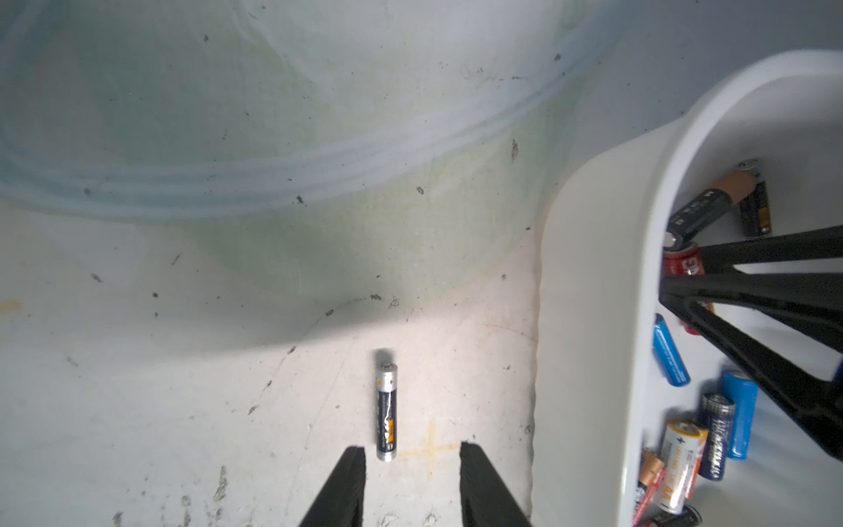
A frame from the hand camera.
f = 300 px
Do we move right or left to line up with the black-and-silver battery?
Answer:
Left.
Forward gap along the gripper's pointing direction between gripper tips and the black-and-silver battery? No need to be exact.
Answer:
3 cm.
